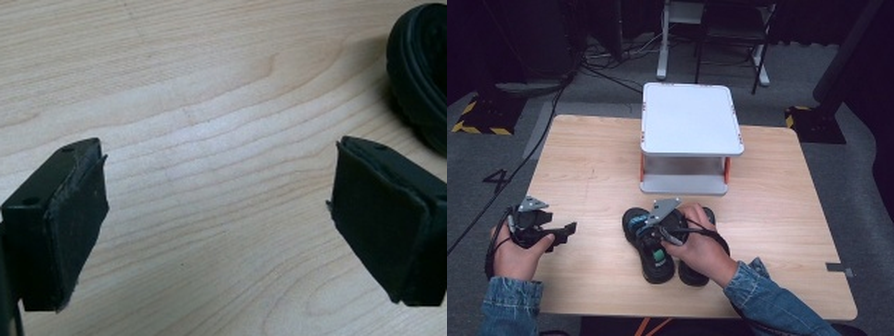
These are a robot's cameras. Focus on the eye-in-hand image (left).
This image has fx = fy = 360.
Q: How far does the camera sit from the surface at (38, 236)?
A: 7.0 centimetres
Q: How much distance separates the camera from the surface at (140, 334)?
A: 13.5 centimetres
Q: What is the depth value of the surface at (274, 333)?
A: 14.7 centimetres
